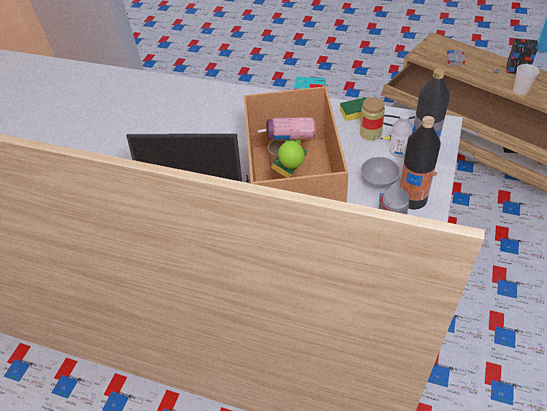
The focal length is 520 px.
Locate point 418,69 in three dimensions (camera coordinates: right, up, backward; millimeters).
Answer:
(718, 673, -2573)

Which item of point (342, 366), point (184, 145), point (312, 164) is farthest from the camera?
point (312, 164)

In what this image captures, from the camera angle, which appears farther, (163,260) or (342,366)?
(342,366)

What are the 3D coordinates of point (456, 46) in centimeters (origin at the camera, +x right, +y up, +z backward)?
(90.3, 78.4, -255.9)

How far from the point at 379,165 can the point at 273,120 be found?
14.88 inches

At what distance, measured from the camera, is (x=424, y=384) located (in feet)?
4.192

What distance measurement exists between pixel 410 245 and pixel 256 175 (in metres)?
0.865

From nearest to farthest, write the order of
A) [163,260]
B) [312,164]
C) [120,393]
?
[163,260] < [312,164] < [120,393]

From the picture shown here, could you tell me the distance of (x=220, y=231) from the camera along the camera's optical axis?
3.454 ft

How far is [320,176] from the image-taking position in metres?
1.371

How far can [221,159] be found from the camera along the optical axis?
61.81 inches

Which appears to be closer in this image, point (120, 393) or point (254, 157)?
point (254, 157)

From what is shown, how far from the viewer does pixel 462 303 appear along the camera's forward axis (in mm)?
2124

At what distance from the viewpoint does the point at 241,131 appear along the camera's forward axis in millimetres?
1842

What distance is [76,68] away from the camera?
216.8 centimetres

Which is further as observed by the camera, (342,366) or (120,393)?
(120,393)

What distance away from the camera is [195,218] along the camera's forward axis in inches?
41.13

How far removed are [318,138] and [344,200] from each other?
386 mm

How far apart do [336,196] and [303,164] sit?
304mm

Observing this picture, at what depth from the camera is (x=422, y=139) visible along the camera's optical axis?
1.371 m

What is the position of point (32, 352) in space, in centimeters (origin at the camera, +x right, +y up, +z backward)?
(-98.3, -59.8, -211.5)

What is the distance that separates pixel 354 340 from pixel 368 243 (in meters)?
0.385

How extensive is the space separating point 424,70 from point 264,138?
119.6cm
